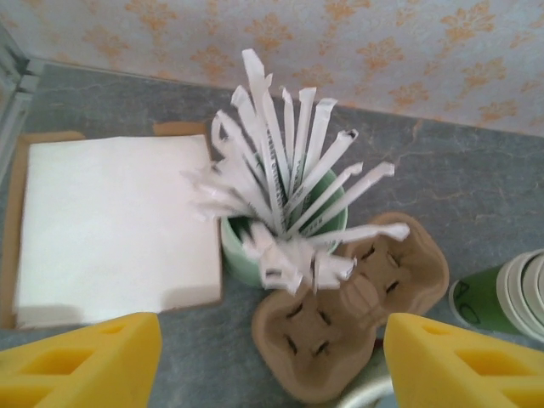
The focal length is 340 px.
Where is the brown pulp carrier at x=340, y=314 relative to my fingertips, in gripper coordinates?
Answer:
It's 69 millimeters right, 174 millimeters down and 187 millimeters forward.
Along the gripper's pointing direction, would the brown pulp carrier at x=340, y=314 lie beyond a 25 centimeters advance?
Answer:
No
